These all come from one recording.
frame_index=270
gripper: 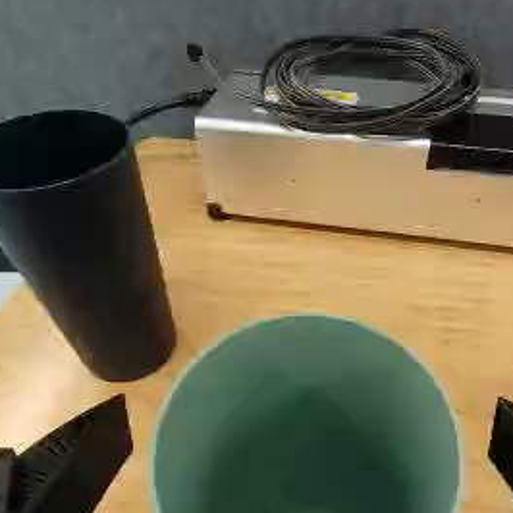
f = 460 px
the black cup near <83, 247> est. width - 7.8 centimetres
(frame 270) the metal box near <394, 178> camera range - 40.4 centimetres
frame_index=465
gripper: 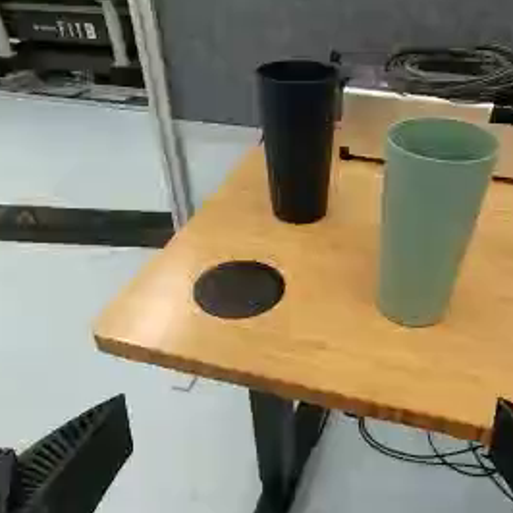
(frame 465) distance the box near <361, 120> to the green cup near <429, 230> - 37.4 centimetres
